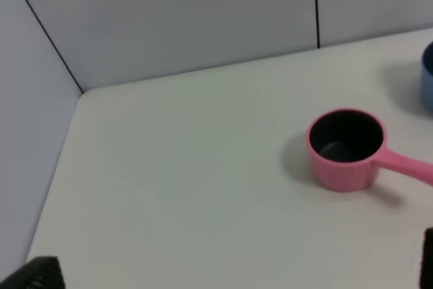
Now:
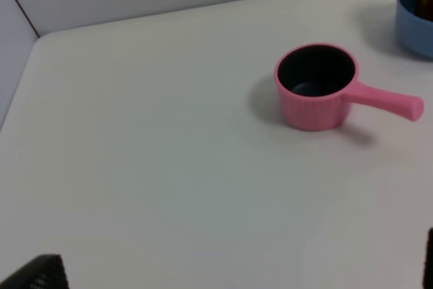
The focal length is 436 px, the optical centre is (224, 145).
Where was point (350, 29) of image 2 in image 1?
[377, 88]
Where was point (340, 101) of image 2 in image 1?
[369, 166]
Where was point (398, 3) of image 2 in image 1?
[423, 67]
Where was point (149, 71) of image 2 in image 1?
[185, 128]
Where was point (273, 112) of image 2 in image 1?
[304, 171]
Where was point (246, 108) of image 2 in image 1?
[278, 167]
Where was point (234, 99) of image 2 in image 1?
[266, 157]
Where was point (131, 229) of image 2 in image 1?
[172, 287]
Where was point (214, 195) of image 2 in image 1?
[250, 255]
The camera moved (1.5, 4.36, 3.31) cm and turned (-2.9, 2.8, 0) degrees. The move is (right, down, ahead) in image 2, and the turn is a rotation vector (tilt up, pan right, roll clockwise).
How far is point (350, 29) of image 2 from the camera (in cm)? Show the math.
Match in image 1: (377, 88)
Lens distortion: small
Without the rotation = (377, 88) rotated by (2.9, -2.8, 0) degrees = (355, 66)
Disparity in y = 66 - 29 = 37 px
Pixels from centre = 66 - 145 = -79 px
Depth = (focal length * move down - pixels from centre * move ahead) / disparity = (436 * 4.36 - (-79) * 3.31) / 37 = (1900.96 - (-261.49)) / 37 = 2162.45 / 37 = 58.4 cm
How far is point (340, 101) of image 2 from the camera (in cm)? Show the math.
Match in image 1: (369, 166)
Lens distortion: small
Without the rotation = (369, 166) rotated by (2.9, -2.8, 0) degrees = (346, 144)
Disparity in y = 144 - 101 = 43 px
Pixels from centre = 144 - 145 = -1 px
Depth = (focal length * move down - pixels from centre * move ahead) / disparity = (436 * 4.36 - (-1) * 3.31) / 43 = (1900.96 - (-3.31)) / 43 = 1904.27 / 43 = 44.3 cm
